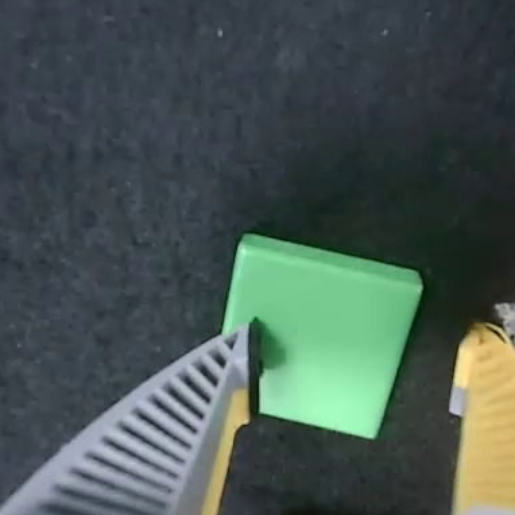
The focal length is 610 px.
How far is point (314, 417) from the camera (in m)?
0.12
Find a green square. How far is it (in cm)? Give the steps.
Pixel: (335, 312)
Edges: (226, 317), (401, 356)
Size in pixels = sqrt((401 - 226)^2 + (356 - 317)^2) = 179 px
Physical size ≈ 3.4 cm
Distance = focal length * physical size / size in pixels = 610 * 3.4 / 179 = 11.6 cm
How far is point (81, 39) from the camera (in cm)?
10.3
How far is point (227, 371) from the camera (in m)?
0.10
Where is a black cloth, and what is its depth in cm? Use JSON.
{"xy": [99, 105], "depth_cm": 10.6}
